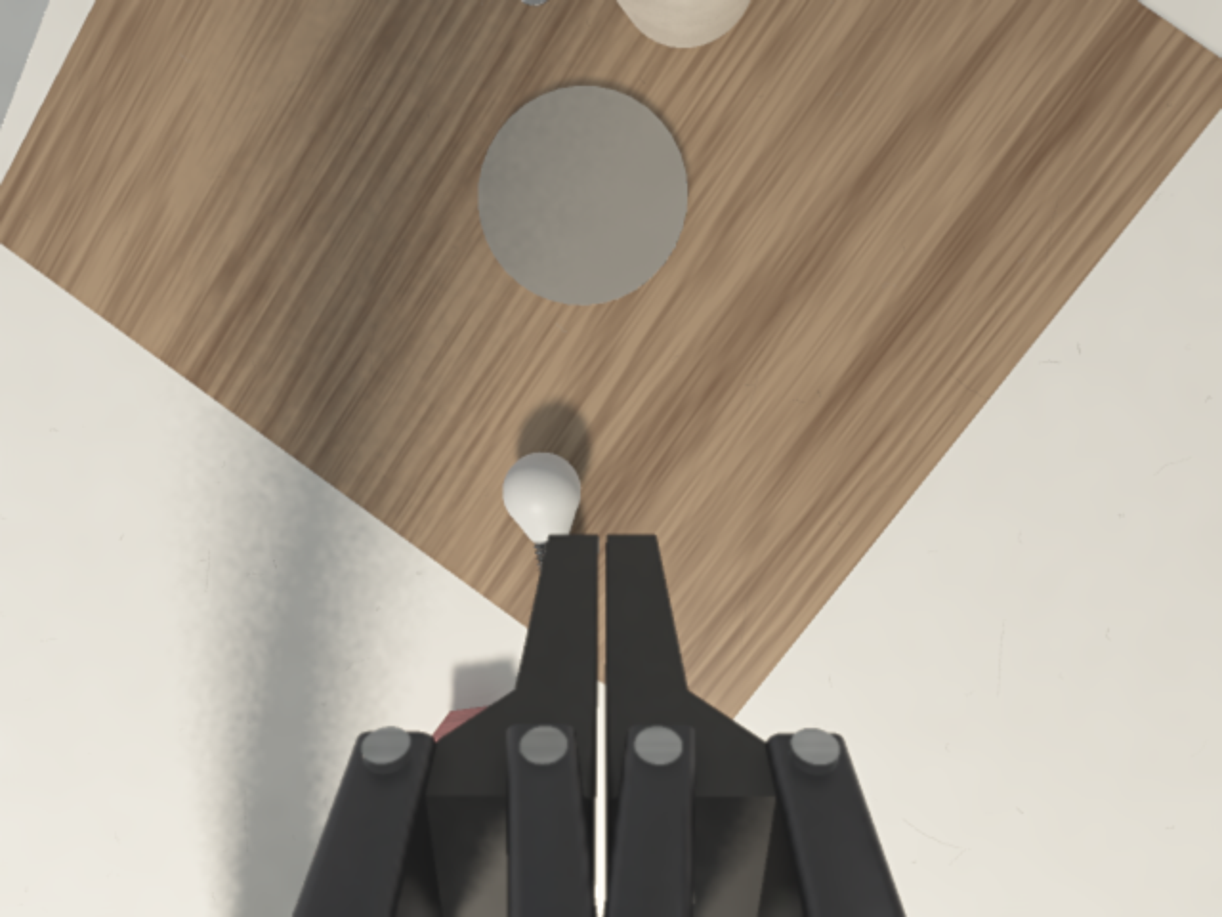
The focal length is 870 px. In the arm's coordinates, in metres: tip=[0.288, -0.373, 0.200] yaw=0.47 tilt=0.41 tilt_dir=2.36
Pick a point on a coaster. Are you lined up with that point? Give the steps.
Coaster: at (583, 195)
Spot straight below the gripper: (686, 423)
Offset right in the picture ≈ -0.047 m
Offset up in the picture ≈ 0.100 m
Picture right, in the arm's axes = (cos(yaw), sin(yaw)) = (cos(0.47), sin(0.47)) = (0.892, 0.453)
Picture up, in the arm's axes = (-sin(yaw), cos(yaw)) = (-0.453, 0.892)
Move = offset right × picture right + offset up × picture up = -0.047 × (0.892, 0.453) + 0.100 × (-0.453, 0.892) = (-0.087, 0.068) m
New position = tip + move = (0.288, -0.373) + (-0.087, 0.068) = (0.201, -0.305) m
Distance to move = √((-0.087)² + 0.068²) = 0.110 m
Lined up (within 0.02 m)? 0.110 ≥ 0.02, so no
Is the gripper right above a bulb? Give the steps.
Bulb: at (541, 497)
Spot straight below the gripper: (686, 423)
Offset right in the picture ≈ -0.060 m
Offset up in the picture ≈ -0.030 m
Picture right, in the arm's axes = (cos(yaw), sin(yaw)) = (cos(0.47), sin(0.47)) = (0.892, 0.453)
Picture up, in the arm's axes = (-sin(yaw), cos(yaw)) = (-0.453, 0.892)
Move = offset right × picture right + offset up × picture up = -0.060 × (0.892, 0.453) + (-0.030) × (-0.453, 0.892) = (-0.040, -0.054) m
New position = tip + move = (0.288, -0.373) + (-0.040, -0.054) = (0.248, -0.427) m
Distance to move = √((-0.040)² + (-0.054)²) = 0.067 m
Lined up (within 0.02 m)? 0.067 ≥ 0.02, so no
